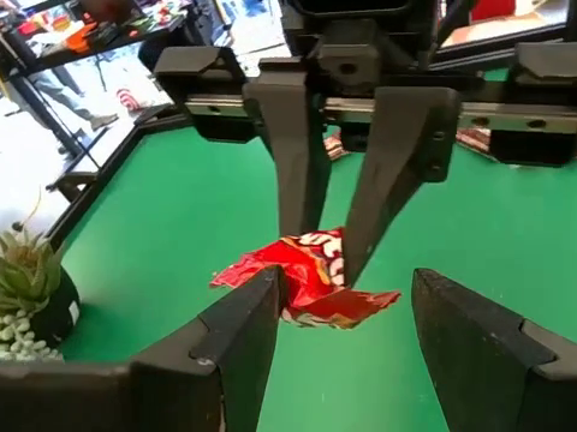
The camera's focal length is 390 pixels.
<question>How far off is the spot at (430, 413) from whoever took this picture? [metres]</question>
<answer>Depth: 0.261 meters.</answer>
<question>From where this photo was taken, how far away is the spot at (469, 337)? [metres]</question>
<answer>Around 0.071 meters.</answer>
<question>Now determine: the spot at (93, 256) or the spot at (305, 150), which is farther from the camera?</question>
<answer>The spot at (93, 256) is more distant.</answer>
